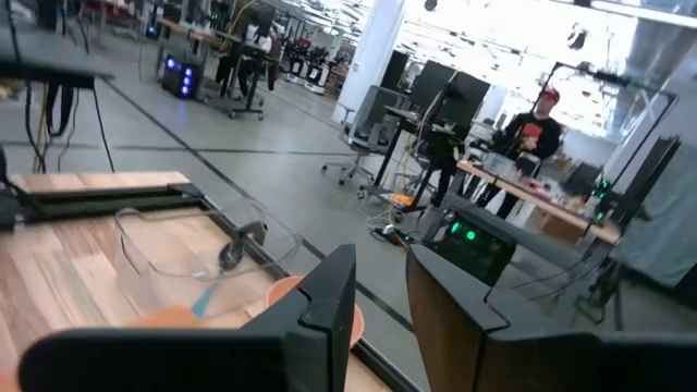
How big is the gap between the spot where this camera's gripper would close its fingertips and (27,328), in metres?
0.52

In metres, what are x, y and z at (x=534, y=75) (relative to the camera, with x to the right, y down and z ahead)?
(2.289, -1.491, 4.332)

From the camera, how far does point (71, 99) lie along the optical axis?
1.30 meters

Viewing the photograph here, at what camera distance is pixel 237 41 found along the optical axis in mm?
4934

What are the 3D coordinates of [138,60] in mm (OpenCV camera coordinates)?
(-3315, -2169, 5591)

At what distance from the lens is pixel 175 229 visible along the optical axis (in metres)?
0.70

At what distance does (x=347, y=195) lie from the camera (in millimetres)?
3928

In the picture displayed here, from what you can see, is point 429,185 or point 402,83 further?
point 402,83

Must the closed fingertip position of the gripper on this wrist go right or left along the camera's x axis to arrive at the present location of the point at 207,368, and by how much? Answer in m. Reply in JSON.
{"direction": "left", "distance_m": 0.025}

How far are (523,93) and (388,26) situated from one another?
1960 millimetres

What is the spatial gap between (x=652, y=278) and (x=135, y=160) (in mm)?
6039

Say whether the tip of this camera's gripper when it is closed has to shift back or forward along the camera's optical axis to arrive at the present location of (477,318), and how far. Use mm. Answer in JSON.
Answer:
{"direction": "back", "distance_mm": 46}

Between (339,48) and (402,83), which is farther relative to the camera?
(339,48)

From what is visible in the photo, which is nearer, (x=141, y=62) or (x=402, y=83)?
(x=402, y=83)

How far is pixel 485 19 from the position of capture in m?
4.38

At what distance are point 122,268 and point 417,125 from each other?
3.13 metres

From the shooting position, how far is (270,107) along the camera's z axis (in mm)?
6262

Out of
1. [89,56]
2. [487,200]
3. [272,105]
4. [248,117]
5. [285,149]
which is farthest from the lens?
[272,105]

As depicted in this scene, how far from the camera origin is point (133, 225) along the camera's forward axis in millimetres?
667

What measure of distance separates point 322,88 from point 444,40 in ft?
7.22

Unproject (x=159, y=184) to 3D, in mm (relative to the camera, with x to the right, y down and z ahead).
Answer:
(-437, -29, 821)

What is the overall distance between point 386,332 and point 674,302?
4.57 metres

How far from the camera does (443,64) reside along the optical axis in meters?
3.25

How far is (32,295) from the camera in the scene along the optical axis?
0.46 m

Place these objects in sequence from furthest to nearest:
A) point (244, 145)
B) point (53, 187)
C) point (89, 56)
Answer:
point (244, 145), point (89, 56), point (53, 187)

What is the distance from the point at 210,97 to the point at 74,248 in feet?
17.94

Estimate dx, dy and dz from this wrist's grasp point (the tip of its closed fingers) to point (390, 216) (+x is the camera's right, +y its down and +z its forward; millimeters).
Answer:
(408, 168, 3391)
